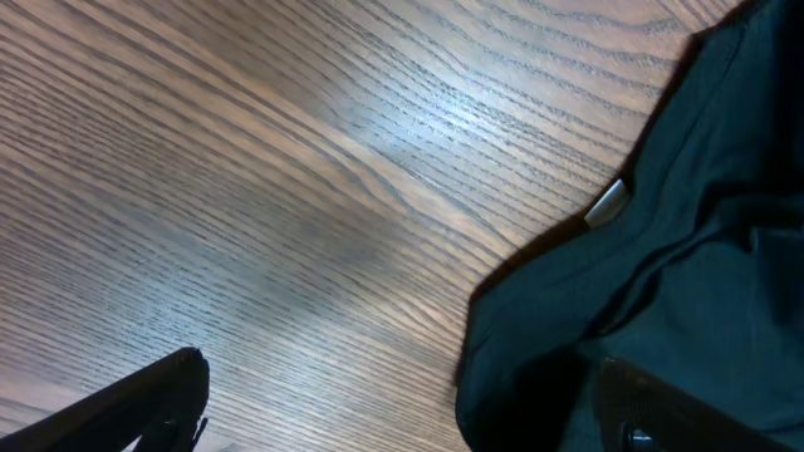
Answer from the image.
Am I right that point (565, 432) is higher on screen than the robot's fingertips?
No.
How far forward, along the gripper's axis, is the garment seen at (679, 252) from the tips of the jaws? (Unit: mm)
The garment seen at (679, 252) is 118 mm ahead.
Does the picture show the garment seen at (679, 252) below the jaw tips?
No.
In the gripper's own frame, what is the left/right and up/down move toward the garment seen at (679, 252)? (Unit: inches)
It's 5.8 in to the right and 1.4 in down in the gripper's frame.
